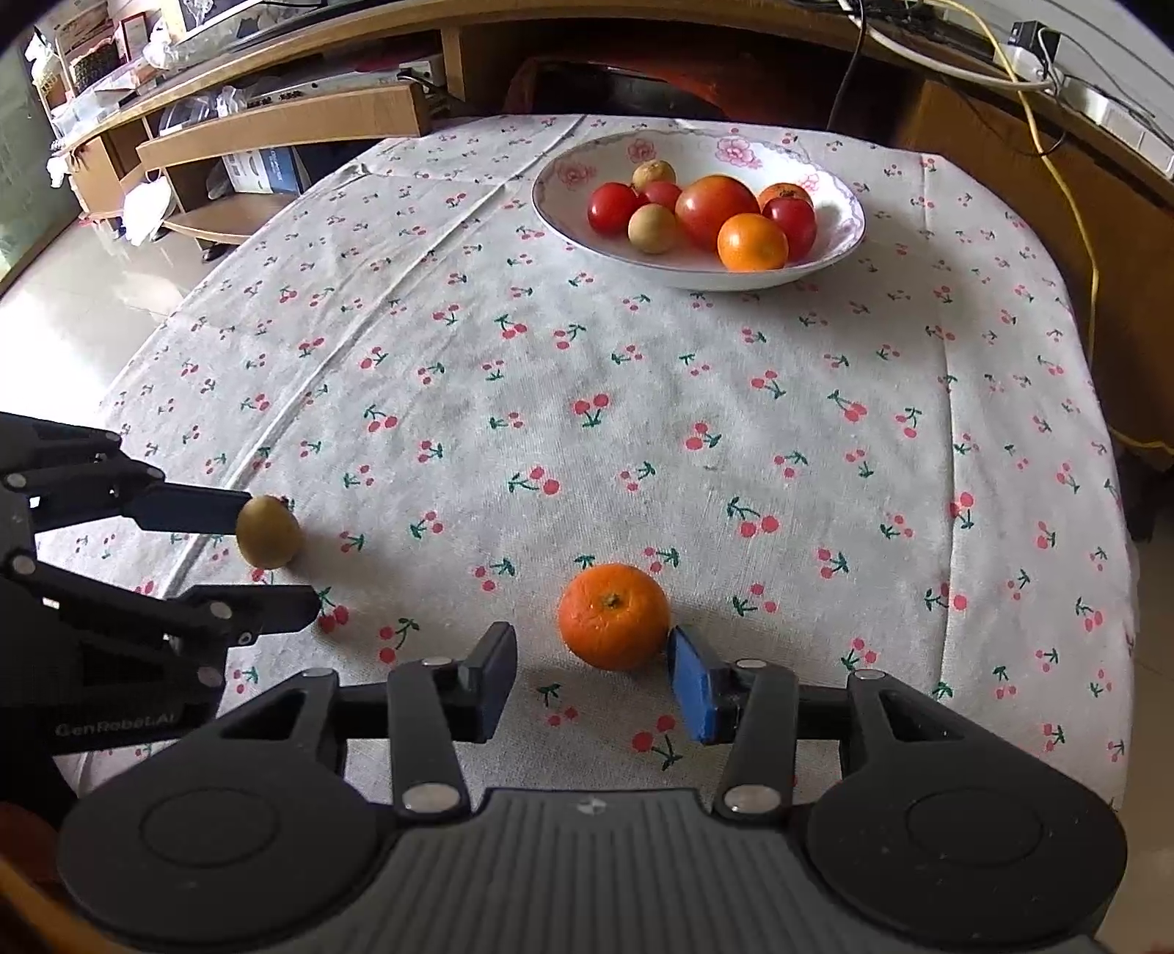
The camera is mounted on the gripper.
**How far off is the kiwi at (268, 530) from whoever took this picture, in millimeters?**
The depth is 174 mm.

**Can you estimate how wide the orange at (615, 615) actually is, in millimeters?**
Something like 30 mm.

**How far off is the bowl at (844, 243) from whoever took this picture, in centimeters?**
About 22.9 cm.

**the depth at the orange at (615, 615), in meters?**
That's 0.136 m.

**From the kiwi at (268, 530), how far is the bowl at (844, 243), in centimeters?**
28.7 cm

